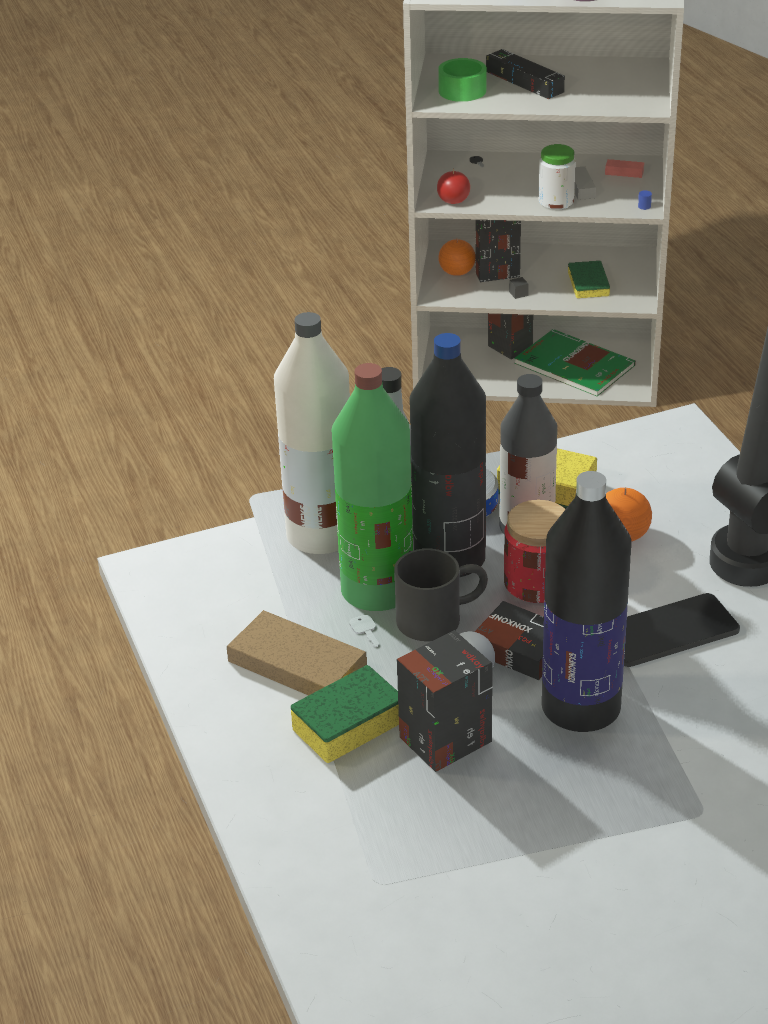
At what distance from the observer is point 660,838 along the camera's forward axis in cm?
193.2

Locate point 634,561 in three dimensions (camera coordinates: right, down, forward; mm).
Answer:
(304, 60, 2285)

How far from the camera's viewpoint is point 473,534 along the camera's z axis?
2241mm

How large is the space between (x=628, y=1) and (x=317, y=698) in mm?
1884

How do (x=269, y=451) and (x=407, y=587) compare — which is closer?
(x=407, y=587)

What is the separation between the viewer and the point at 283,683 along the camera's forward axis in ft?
6.981

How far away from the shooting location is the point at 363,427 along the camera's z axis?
2080 mm

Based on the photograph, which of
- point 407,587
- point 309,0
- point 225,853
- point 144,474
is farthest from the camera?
point 309,0

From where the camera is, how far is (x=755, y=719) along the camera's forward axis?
2.064 meters

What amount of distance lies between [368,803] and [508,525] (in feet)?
1.287

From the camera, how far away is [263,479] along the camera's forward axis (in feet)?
12.501

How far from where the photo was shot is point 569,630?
1973 mm

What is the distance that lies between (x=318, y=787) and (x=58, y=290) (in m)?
2.644

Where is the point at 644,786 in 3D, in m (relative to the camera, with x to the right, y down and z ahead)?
(0.275, 0.290, 1.990)

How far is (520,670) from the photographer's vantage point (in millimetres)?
2131

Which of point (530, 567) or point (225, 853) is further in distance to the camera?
point (530, 567)

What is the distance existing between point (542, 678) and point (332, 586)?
0.322m
